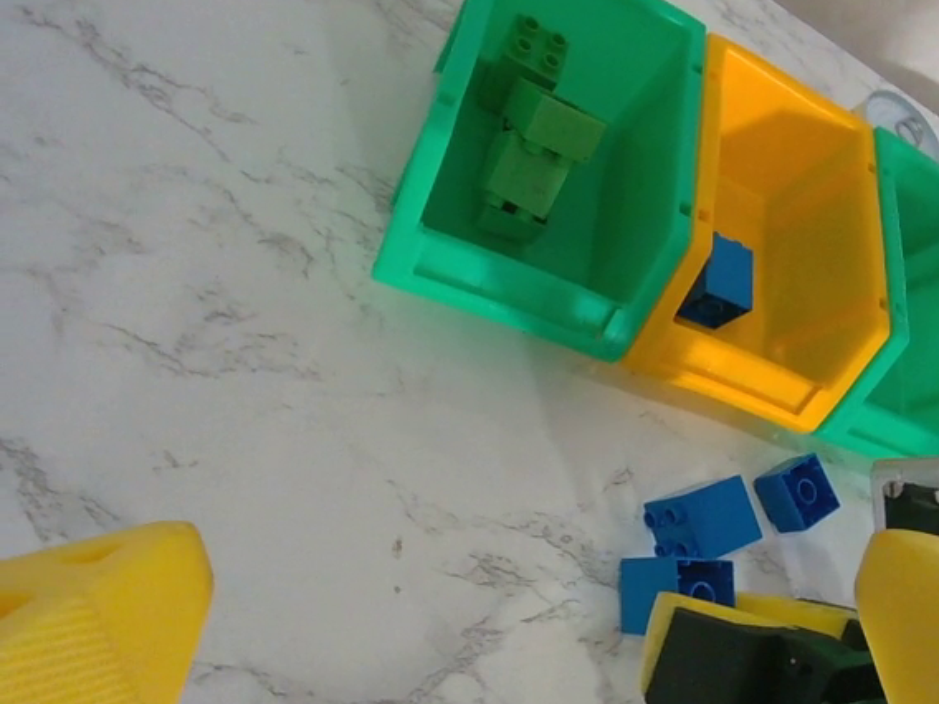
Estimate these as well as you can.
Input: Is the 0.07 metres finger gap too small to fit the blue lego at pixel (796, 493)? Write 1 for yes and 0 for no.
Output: 0
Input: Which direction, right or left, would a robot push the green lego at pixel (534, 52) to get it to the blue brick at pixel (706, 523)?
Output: right
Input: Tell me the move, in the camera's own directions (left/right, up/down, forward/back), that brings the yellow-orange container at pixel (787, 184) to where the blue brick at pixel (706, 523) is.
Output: left by 0.085 metres / down by 0.187 metres / back by 0.116 metres
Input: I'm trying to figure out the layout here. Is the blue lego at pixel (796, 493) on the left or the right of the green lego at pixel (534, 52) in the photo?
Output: right
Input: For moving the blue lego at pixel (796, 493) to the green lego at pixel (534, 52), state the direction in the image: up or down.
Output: up
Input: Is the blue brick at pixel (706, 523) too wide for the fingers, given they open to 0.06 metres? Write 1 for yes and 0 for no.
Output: 0
